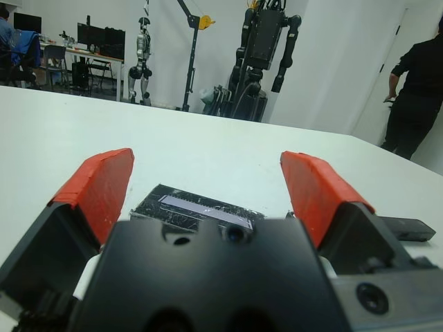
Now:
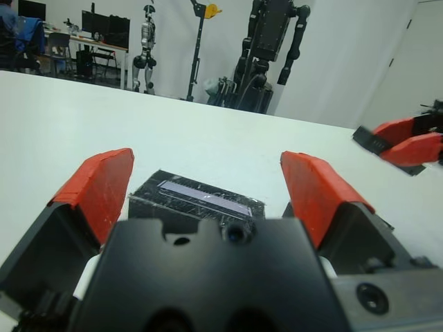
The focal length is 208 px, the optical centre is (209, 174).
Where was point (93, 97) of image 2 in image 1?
[90, 111]
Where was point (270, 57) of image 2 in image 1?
[263, 65]
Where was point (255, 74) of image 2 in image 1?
[249, 82]
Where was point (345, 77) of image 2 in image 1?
[337, 83]
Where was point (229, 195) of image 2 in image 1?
[229, 208]
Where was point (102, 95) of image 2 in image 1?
[99, 108]
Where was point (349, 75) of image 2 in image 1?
[341, 82]
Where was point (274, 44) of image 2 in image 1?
[267, 53]
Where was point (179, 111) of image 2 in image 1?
[176, 122]
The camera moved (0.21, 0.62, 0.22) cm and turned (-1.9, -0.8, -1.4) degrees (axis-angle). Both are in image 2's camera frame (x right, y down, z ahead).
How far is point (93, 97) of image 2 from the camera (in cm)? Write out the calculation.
Match in image 1: (90, 111)
Lens distortion: small
Without the rotation = (90, 111) rotated by (1.9, 0.8, 1.4) degrees = (94, 101)
Shift in y = 101 − 97 = 4 px, too small to triangulate
Estimated depth ≈ 43.9 cm
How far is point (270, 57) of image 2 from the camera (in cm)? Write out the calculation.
Match in image 1: (263, 65)
Lens distortion: small
Without the rotation = (263, 65) rotated by (1.9, 0.8, 1.4) degrees = (270, 57)
Shift in x = 270 − 270 = 0 px, too small to triangulate
Estimated depth ≈ 114.6 cm
